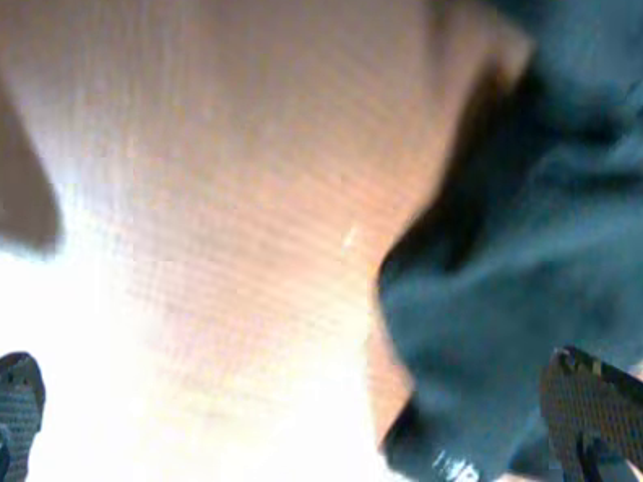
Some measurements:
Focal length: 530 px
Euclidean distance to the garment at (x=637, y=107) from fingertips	16 cm
